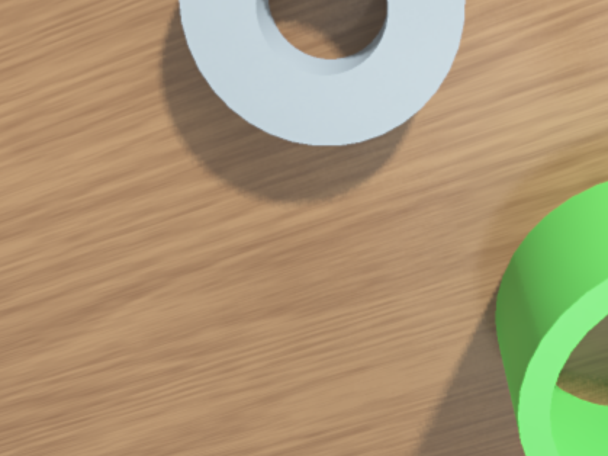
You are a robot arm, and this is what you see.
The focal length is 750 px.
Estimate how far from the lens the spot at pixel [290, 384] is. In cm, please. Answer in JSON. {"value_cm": 25.1}
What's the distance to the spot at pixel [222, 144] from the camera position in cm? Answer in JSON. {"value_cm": 21.9}
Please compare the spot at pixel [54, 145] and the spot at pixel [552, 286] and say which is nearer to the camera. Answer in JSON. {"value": "spot at pixel [552, 286]"}
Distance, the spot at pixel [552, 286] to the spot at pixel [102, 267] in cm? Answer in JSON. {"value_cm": 13.6}
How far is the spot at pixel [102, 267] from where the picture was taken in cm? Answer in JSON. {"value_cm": 24.0}
